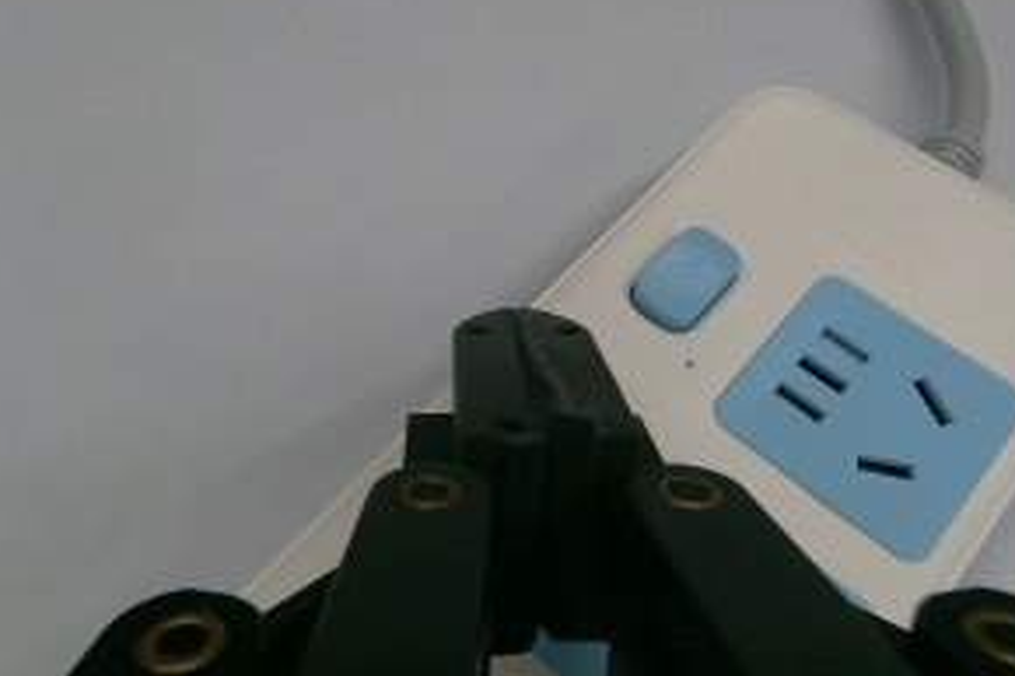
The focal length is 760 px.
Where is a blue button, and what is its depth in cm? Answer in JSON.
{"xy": [687, 278], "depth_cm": 11.9}
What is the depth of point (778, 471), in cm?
10.7
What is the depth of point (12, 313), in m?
0.160
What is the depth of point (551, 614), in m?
0.080
